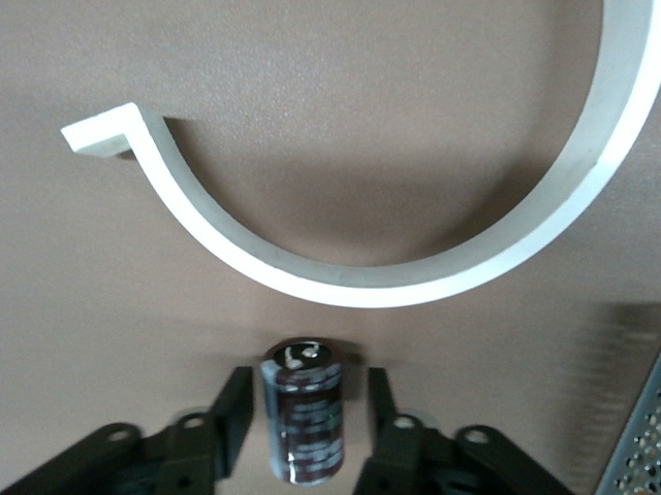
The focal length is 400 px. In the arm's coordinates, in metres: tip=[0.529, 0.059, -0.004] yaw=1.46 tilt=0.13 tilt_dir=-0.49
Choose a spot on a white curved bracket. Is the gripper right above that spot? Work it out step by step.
White curved bracket: pixel (627, 74)
Spot straight below the gripper: (308, 403)
Offset right in the image ~ 0.099 m
Offset up in the image ~ 0.120 m
Image right, in the arm's axes = (cos(yaw), sin(yaw)) = (cos(1.46), sin(1.46)) = (0.111, 0.994)
Image up, in the arm's axes = (-sin(yaw), cos(yaw)) = (-0.994, 0.111)
Move = offset right * image right + offset up * image up = 0.099 * (0.111, 0.994) + 0.120 * (-0.994, 0.111) = (-0.108, 0.112) m
New position = tip + move = (0.529, 0.059) + (-0.108, 0.112) = (0.421, 0.171) m
Length of the move = sqrt((-0.108)**2 + 0.112**2) = 0.156 m
Lined up (within 0.02 m)? 0.156 >= 0.02, so no
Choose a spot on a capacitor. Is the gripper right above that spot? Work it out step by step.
Capacitor: pixel (302, 368)
Spot straight below the gripper: (308, 403)
Offset right in the image ~ 0.001 m
Offset up in the image ~ 0.027 m
Image right, in the arm's axes = (cos(yaw), sin(yaw)) = (cos(1.46), sin(1.46)) = (0.111, 0.994)
Image up, in the arm's axes = (-sin(yaw), cos(yaw)) = (-0.994, 0.111)
Move = offset right * image right + offset up * image up = 0.001 * (0.111, 0.994) + 0.027 * (-0.994, 0.111) = (-0.027, 0.004) m
New position = tip + move = (0.529, 0.059) + (-0.027, 0.004) = (0.502, 0.063) m
Length of the move = sqrt((-0.027)**2 + 0.004**2) = 0.027 m
Lined up (within 0.02 m)? 0.027 >= 0.02, so no
